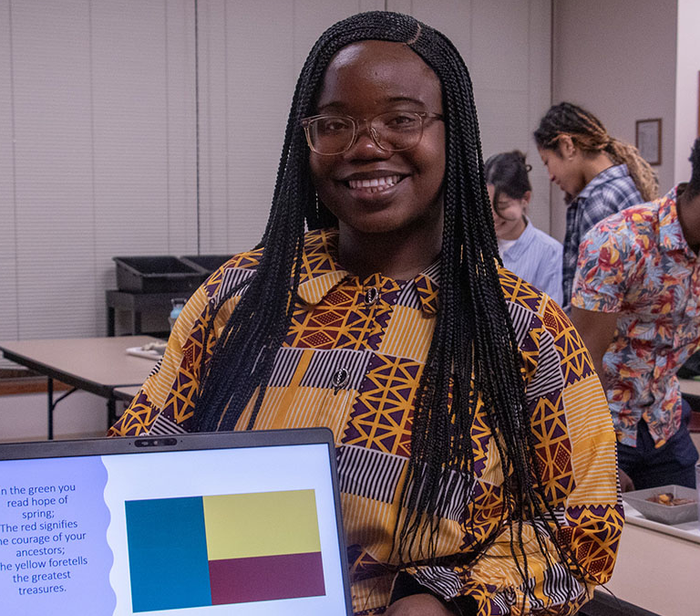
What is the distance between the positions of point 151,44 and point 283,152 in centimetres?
577

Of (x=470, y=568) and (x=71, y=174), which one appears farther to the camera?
(x=71, y=174)

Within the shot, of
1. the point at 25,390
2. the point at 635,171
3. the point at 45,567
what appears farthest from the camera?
the point at 25,390

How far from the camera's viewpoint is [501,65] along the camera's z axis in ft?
25.4

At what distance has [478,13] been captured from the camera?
25.2 ft

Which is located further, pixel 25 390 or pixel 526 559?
pixel 25 390

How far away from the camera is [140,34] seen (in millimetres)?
6750

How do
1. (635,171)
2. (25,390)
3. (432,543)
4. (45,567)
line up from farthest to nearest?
(25,390)
(635,171)
(432,543)
(45,567)

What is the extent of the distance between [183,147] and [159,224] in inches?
20.4

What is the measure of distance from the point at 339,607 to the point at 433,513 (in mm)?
158

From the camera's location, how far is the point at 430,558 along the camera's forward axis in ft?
3.65

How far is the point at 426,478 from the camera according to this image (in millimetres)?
1099

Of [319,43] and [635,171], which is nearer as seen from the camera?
[319,43]

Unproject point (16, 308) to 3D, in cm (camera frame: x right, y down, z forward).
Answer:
(-202, 1, 656)

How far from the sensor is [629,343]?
8.89 feet

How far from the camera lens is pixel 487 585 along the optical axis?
1082 millimetres

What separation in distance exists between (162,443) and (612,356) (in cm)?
190

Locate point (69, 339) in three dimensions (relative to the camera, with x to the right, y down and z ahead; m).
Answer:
(-1.38, 0.16, 5.33)

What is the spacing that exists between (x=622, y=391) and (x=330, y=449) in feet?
5.92

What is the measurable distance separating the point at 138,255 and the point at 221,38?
1.50m

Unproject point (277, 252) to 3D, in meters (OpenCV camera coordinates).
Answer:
(-0.08, -0.06, 1.24)

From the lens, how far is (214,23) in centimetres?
694

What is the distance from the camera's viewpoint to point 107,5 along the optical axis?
262 inches
